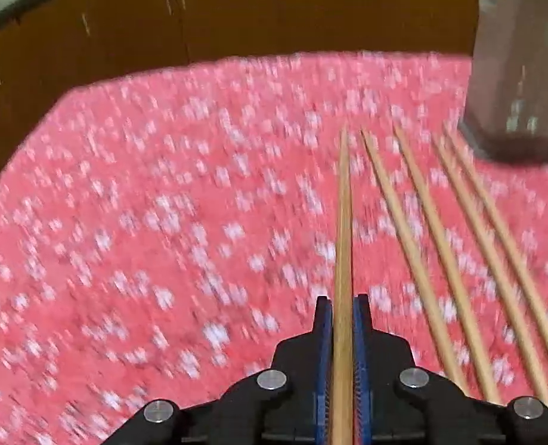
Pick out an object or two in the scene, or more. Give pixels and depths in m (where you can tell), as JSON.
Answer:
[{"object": "red flowered tablecloth", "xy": [135, 245], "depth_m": 0.221}, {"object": "wooden chopstick", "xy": [344, 257]}]

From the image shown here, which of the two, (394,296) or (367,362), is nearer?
(367,362)

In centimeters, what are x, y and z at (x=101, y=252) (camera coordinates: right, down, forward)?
(-11.3, 2.0, 22.1)

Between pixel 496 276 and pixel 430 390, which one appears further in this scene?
pixel 496 276

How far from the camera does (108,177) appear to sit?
27.3 cm

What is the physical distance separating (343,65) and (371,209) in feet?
0.67

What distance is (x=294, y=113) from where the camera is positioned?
0.30 meters

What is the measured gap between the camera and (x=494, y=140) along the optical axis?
0.22 metres

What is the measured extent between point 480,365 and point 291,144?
0.20m

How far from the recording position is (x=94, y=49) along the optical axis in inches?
51.10

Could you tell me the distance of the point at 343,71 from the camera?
0.34m

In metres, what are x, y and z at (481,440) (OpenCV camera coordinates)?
(0.041, 0.047, 0.059)

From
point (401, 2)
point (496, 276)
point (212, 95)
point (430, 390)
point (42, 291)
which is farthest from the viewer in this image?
point (401, 2)

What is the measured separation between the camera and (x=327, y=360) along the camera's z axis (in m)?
0.09

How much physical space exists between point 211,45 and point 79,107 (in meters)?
1.07

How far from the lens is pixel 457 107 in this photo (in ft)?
0.91

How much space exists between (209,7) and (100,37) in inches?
19.05

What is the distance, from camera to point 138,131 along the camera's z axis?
0.31 meters
